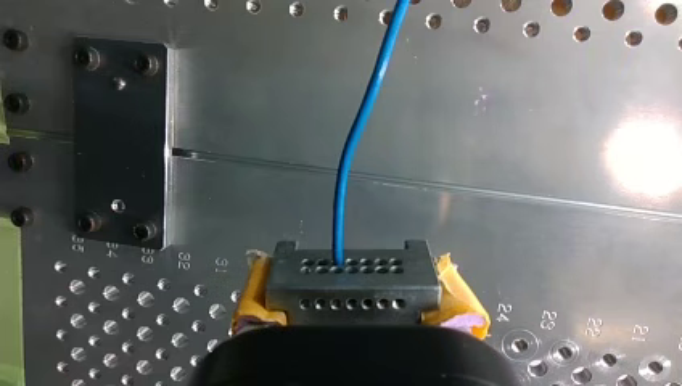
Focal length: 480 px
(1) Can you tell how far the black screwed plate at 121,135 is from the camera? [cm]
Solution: Depth: 23.6 cm.
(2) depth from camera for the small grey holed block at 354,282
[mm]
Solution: The depth is 120 mm.
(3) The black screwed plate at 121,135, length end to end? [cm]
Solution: 9.9 cm, roughly.
